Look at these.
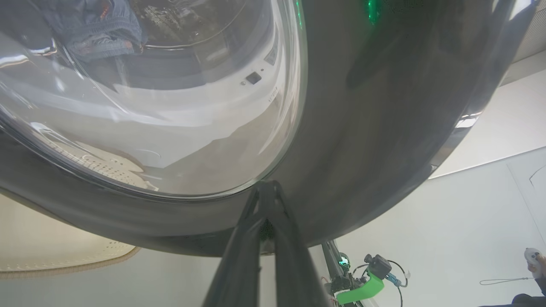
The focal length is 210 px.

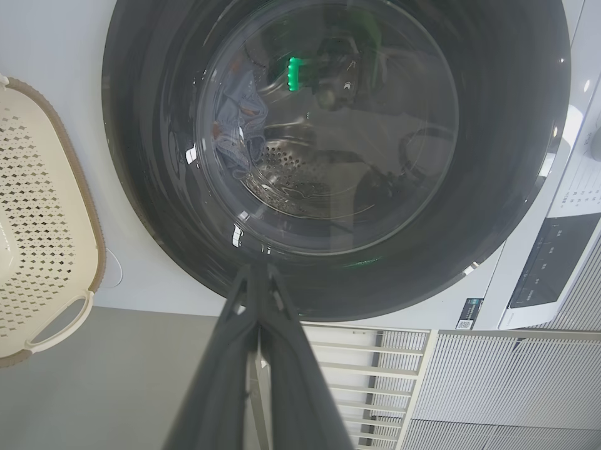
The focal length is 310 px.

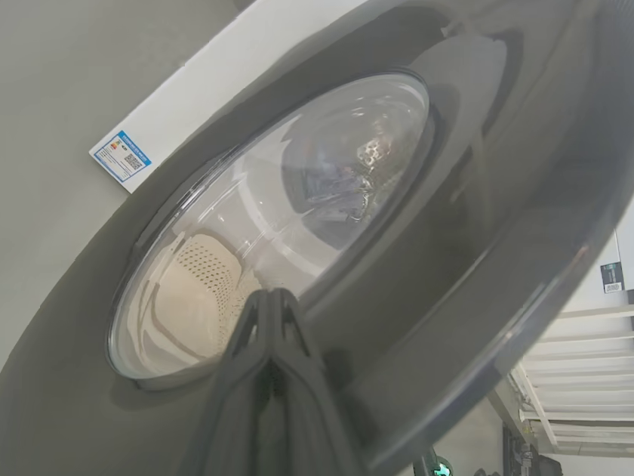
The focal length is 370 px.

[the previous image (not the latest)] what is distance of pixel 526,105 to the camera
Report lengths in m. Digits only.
0.285

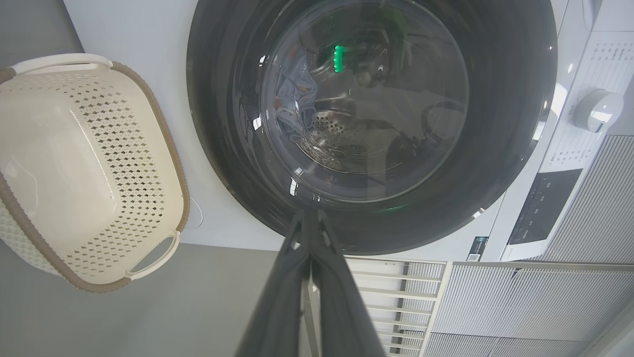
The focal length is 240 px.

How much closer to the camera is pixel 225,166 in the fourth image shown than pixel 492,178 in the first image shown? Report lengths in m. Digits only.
0.609

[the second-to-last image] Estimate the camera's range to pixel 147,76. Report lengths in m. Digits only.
0.766

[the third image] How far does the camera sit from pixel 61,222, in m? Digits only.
0.563

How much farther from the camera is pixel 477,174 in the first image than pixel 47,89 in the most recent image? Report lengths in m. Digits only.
0.676

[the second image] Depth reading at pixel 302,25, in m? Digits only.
0.312

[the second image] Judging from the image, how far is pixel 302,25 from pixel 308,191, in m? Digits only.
0.188

